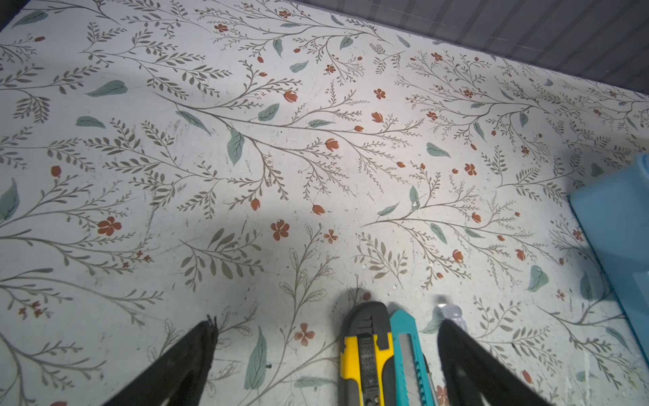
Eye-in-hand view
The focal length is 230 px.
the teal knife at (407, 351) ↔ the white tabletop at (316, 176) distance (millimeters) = 161
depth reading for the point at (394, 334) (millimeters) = 177
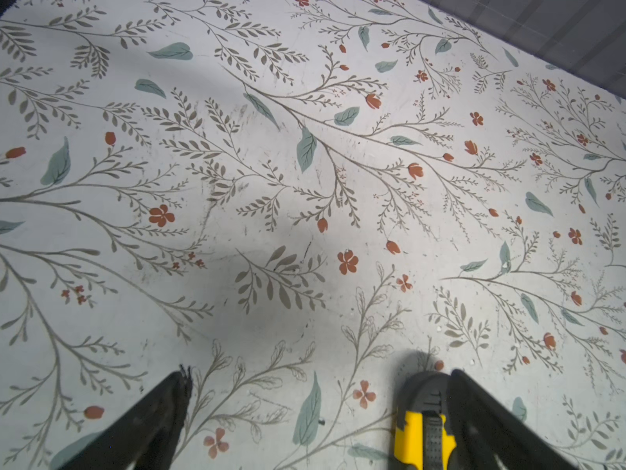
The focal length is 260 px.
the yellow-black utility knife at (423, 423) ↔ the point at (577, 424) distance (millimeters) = 138
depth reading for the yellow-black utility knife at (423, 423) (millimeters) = 151
